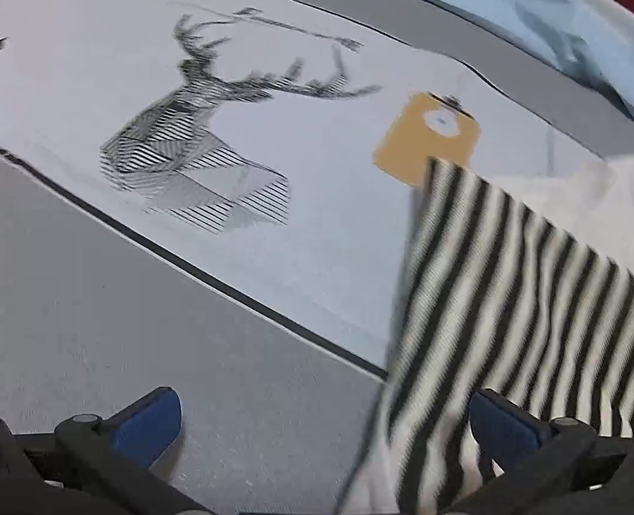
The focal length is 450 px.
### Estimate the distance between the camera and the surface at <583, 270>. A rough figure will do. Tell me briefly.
The depth is 0.23 m.

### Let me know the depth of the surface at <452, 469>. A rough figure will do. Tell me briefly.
It's 0.17 m away.

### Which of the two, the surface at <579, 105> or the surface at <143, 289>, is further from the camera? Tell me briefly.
It's the surface at <579, 105>.

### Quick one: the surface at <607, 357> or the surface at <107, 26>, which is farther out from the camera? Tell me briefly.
The surface at <107, 26> is the farther one.

